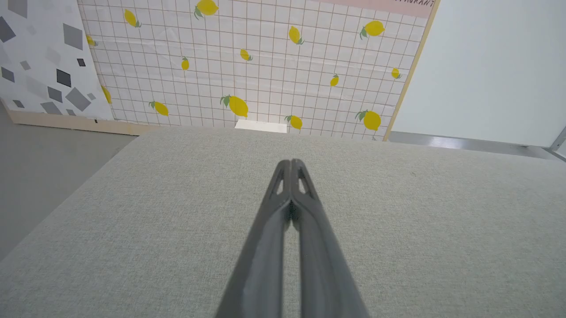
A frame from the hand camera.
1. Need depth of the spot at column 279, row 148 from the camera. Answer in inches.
15.8 in
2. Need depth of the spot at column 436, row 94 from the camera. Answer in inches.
42.7 in
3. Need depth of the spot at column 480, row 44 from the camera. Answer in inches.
37.4 in
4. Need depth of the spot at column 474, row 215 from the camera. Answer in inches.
11.4 in
